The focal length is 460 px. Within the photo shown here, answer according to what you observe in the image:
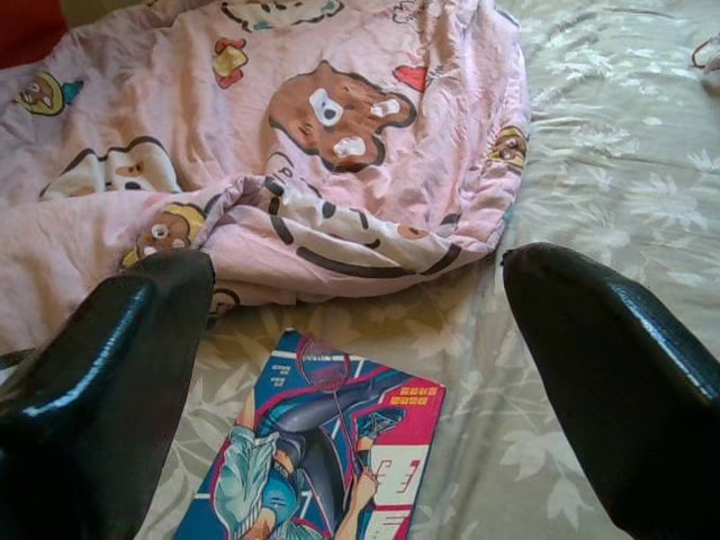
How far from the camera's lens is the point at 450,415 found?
0.33 meters

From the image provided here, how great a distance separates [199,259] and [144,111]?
0.51m

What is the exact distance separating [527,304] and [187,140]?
479 millimetres

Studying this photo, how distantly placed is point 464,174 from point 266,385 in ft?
0.94

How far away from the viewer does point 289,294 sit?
0.36 m

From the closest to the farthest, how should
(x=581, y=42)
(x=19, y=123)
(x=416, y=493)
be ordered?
(x=416, y=493) → (x=19, y=123) → (x=581, y=42)

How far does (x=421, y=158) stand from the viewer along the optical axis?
0.47 meters

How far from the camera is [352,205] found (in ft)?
1.46

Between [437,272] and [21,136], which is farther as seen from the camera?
[21,136]

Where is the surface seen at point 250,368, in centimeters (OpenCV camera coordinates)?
(-8.6, 8.2, 34.8)

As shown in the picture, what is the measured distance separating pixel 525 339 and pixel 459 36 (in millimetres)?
597

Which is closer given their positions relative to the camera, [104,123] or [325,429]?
[325,429]

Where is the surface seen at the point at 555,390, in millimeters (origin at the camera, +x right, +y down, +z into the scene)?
(37, 25, 87)

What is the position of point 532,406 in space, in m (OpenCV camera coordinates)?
(0.126, 0.106, 0.331)

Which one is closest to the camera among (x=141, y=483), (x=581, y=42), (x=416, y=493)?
(x=141, y=483)

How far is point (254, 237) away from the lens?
1.184 ft

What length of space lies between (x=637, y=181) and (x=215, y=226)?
43.6 centimetres

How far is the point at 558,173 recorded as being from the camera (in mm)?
491

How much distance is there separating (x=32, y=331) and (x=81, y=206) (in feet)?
0.33

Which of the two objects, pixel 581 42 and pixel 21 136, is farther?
pixel 581 42

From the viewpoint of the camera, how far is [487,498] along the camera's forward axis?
0.959 feet

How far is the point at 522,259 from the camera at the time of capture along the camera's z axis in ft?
0.31

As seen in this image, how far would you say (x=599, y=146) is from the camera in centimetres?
52.0
